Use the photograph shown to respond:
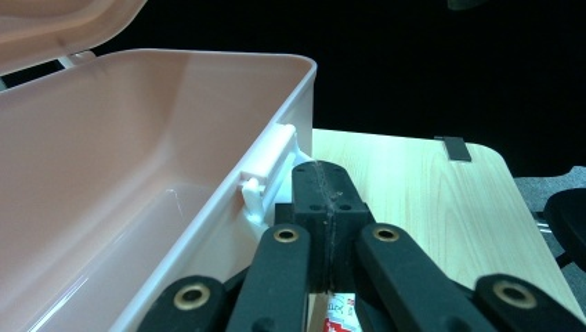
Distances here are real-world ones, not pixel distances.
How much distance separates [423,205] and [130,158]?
251mm

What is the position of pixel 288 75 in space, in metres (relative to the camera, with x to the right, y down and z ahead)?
(-0.003, -0.060, 0.198)

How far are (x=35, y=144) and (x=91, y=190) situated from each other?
5.0 centimetres

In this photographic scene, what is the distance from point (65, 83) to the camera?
189mm

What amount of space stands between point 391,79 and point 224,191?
750mm

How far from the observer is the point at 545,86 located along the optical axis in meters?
0.656

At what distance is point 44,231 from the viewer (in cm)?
19.1

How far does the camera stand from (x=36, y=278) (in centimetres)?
19.1

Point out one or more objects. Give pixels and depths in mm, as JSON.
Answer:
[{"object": "white latch", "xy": [267, 174], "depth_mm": 84}]

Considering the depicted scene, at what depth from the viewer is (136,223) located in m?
0.255

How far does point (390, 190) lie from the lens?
279 millimetres

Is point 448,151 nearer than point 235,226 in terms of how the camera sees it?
No

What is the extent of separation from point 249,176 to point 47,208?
7.08 inches

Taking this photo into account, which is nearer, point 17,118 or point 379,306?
point 379,306

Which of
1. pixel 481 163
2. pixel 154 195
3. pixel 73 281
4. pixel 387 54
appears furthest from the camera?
pixel 387 54

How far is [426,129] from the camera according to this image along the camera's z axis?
786 millimetres

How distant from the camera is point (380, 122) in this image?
816mm

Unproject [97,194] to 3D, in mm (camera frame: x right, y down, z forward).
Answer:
(-146, 21, 222)
